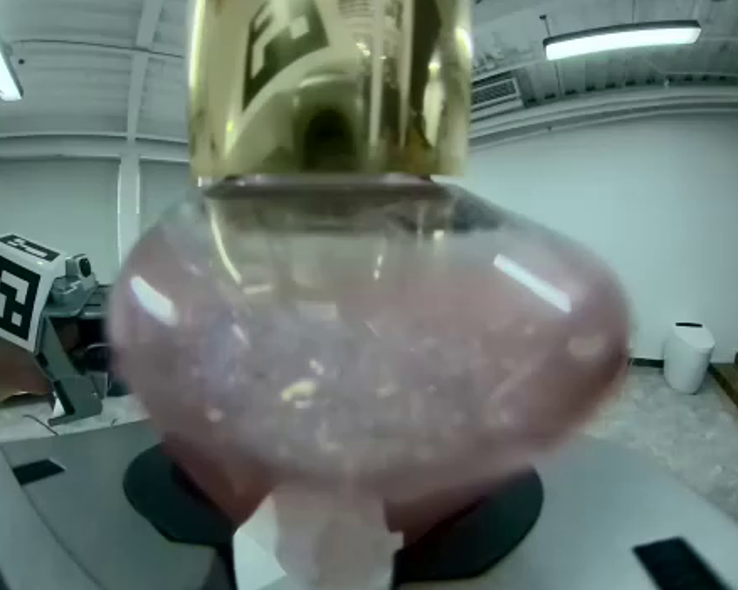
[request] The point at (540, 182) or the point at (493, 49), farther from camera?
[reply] The point at (540, 182).
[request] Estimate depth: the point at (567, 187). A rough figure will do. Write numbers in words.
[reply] Two hundred seventeen centimetres.
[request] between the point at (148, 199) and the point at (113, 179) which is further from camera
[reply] The point at (148, 199).
